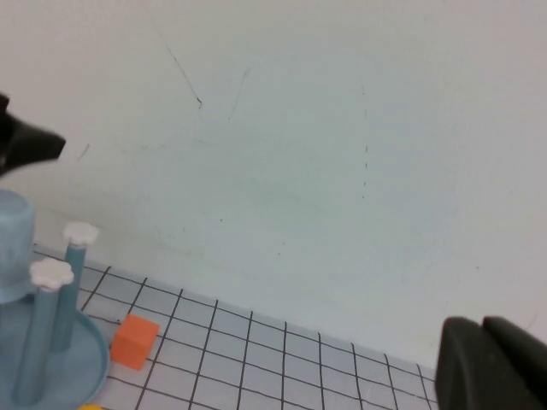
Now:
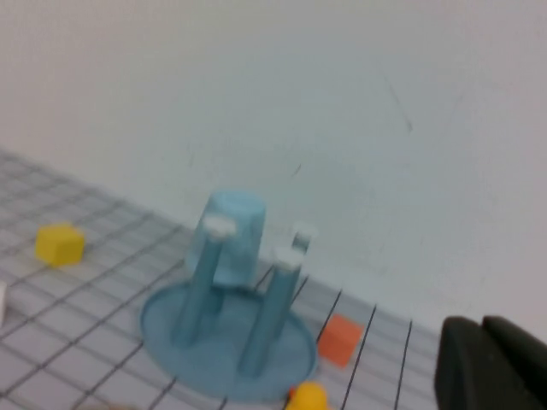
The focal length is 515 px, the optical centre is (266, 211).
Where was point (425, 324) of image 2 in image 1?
[230, 302]
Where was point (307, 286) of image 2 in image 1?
[108, 277]
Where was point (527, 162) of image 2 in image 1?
[312, 148]
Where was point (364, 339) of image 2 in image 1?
[165, 332]
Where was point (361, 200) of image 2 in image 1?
[157, 187]
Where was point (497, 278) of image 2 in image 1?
[292, 255]
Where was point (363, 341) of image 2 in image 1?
[164, 334]
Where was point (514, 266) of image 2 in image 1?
[306, 244]
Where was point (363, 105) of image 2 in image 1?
[149, 88]
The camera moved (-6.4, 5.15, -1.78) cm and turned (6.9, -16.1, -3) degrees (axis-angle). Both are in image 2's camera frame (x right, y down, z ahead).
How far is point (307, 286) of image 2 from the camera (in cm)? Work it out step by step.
Same point in image 1: (108, 277)
Lens distortion: small
With the camera's turn undone = (108, 277) rotated by (-6.9, 16.1, 3) degrees = (251, 333)
Parallax in x = 251 − 307 = -56 px
Pixels from centre = 251 − 266 = -15 px
Depth = (focal length × move right − pixels from centre × move ahead) ÷ parallax = (515 × (-6.4) − (-15) × (-1.78)) ÷ (-56) = (-3296 − 26.7) ÷ (-56) = -3322.7 ÷ (-56) = 59.3 cm
